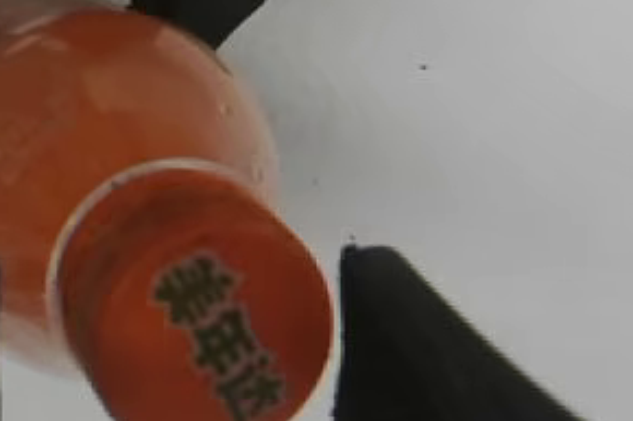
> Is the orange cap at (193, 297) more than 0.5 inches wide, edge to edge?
yes
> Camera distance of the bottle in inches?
5.3 inches
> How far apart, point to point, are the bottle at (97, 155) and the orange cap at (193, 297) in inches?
1.2 inches
